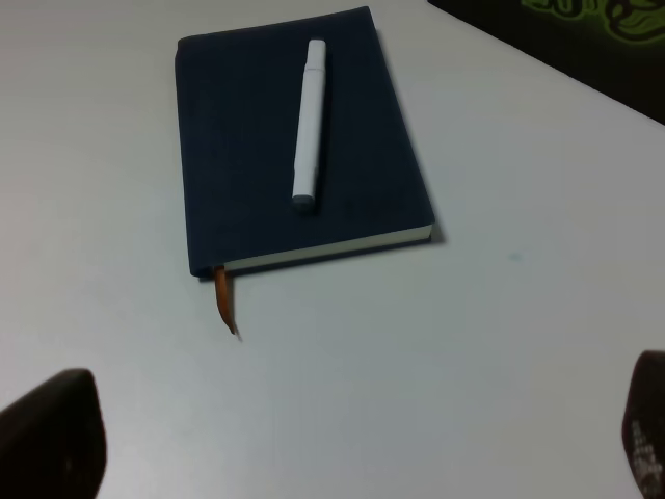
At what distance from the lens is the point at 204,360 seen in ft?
1.219

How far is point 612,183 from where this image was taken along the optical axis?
1.399 feet

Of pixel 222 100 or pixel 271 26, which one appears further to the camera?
pixel 271 26

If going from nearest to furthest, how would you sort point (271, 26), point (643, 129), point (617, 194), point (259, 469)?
point (259, 469) → point (617, 194) → point (643, 129) → point (271, 26)

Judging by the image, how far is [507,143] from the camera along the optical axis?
449mm

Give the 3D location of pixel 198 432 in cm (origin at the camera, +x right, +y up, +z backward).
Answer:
(-7.3, -10.3, -34.9)

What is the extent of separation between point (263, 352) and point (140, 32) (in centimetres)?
30.8

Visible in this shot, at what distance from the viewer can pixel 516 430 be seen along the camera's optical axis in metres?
0.343

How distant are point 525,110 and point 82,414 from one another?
1.387 ft

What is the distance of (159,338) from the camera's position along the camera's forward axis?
380 millimetres

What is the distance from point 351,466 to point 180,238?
18.3 centimetres

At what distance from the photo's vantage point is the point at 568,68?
1.584ft

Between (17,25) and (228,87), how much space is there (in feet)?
0.696

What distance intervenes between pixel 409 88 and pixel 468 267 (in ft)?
0.522

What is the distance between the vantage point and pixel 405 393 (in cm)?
35.6

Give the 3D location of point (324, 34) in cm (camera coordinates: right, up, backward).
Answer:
(-0.6, 16.4, -49.4)

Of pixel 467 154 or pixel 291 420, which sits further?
pixel 467 154

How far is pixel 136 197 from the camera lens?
0.437 m

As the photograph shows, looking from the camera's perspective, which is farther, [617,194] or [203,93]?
[203,93]

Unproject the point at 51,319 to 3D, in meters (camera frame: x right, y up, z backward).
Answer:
(-0.171, -0.045, -0.390)

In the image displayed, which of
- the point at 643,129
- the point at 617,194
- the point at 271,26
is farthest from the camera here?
the point at 271,26

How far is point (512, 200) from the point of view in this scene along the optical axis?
0.423 metres

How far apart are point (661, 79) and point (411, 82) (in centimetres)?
17.9
